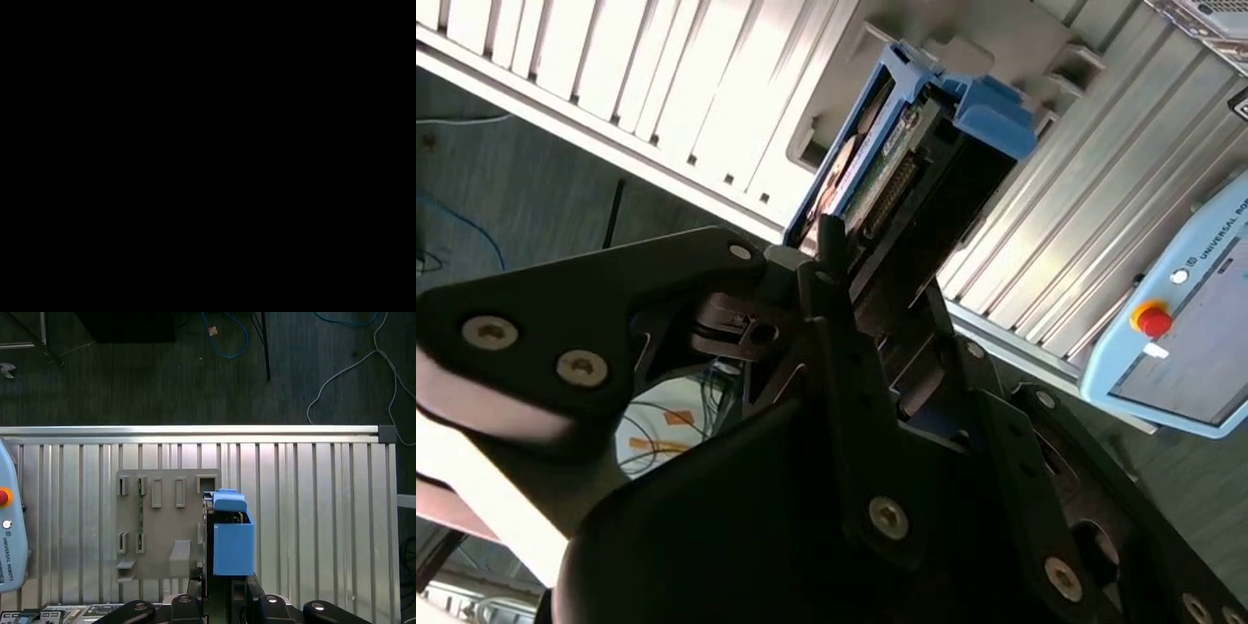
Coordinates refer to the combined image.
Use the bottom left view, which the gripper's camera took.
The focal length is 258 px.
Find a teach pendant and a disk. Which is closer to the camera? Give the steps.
Teach pendant: at (10, 532), depth ≈ 46.5 cm
Disk: at (228, 536), depth ≈ 11.9 cm
Comparison: 11.9 < 46.5
Closer to the camera: disk
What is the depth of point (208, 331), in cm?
136.4
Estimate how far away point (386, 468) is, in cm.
53.8
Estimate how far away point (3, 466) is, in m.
0.466
